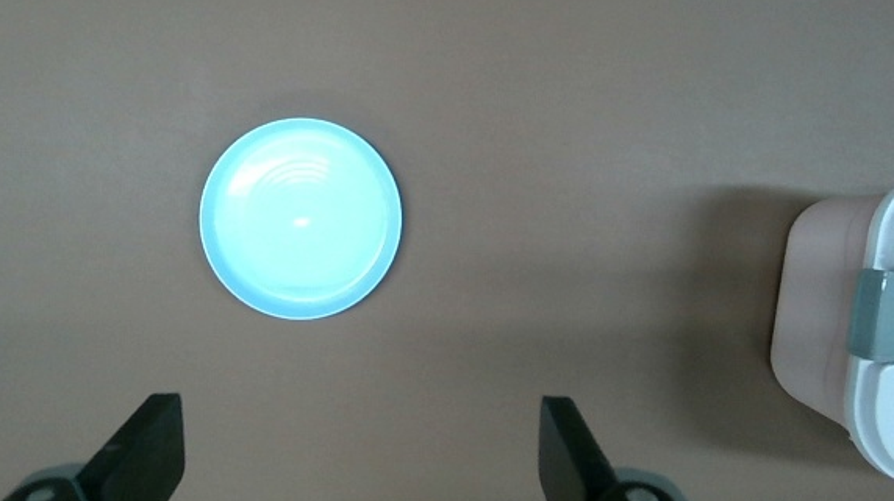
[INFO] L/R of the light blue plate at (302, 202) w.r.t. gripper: Left
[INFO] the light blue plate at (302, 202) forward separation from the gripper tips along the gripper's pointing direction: 41.0 cm
